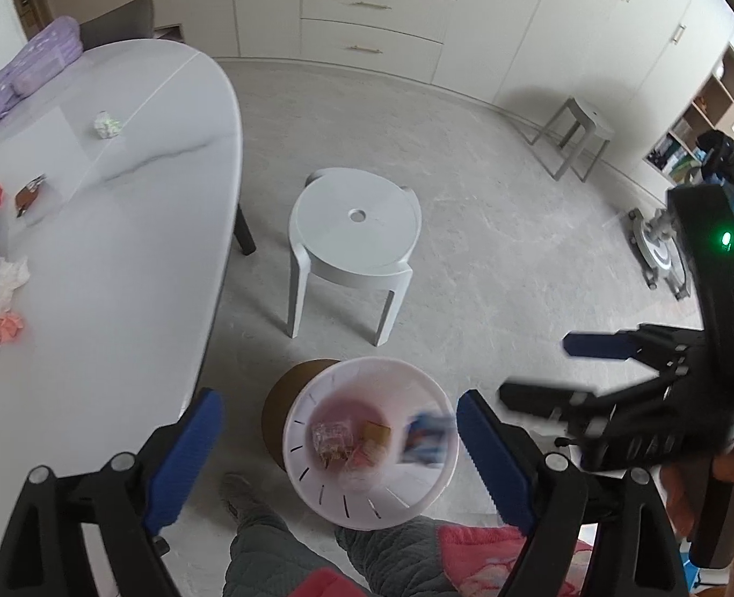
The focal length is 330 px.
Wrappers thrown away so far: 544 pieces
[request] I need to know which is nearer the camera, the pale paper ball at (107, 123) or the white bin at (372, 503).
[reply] The pale paper ball.
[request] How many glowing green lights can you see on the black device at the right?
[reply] One
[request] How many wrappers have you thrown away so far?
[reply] 544 pieces
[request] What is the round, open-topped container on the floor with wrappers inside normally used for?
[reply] Holding rubbish
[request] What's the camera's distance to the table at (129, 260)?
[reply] ~24.1 cm.
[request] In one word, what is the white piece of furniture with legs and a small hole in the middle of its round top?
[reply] Stool
